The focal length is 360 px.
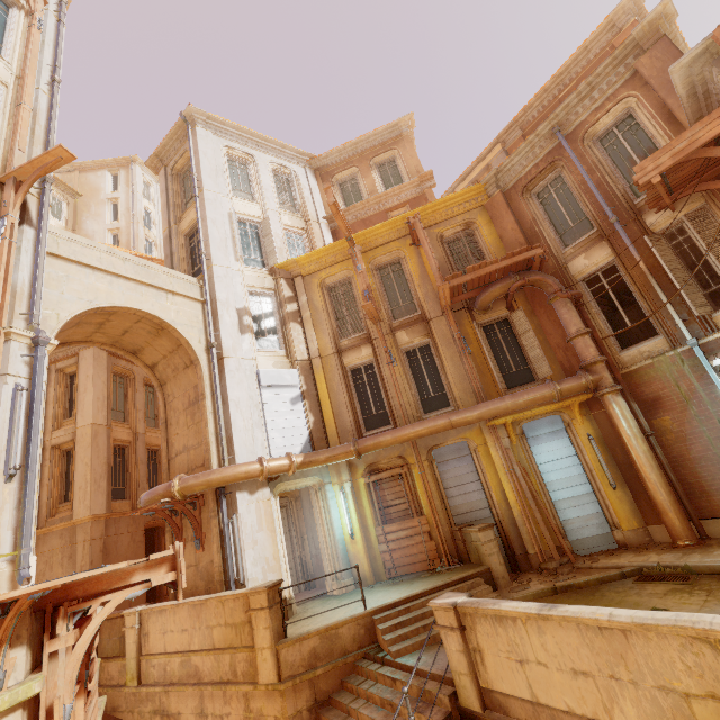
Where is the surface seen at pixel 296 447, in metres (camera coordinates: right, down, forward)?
(-2.17, 2.97, 12.28)

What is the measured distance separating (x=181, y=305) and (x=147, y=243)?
2902cm

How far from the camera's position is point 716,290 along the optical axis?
1470 centimetres

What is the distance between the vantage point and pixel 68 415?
1742cm

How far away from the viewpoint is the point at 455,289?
12.5 metres

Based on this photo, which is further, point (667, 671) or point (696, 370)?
point (696, 370)

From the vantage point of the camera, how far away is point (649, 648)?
3.99 metres

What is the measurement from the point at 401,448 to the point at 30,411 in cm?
961

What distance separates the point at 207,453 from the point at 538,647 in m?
9.28

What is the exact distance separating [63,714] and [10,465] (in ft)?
13.1

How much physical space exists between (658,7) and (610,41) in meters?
5.05

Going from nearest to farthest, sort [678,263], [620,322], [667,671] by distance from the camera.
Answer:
[667,671], [678,263], [620,322]

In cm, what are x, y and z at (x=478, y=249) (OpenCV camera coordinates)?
(459, -428, 1391)

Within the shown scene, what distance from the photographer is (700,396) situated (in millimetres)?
9086

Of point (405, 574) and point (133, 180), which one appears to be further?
point (133, 180)

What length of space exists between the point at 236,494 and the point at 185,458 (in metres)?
2.60

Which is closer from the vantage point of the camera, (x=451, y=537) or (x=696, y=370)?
(x=696, y=370)

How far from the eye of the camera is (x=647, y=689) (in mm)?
4004

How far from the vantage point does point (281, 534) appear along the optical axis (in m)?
10.9

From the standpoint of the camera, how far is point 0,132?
344 inches

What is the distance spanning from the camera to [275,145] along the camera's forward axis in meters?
18.5

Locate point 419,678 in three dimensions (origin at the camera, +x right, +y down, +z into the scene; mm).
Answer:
(1100, 5939, 6703)

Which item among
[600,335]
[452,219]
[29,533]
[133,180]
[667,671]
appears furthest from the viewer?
[133,180]
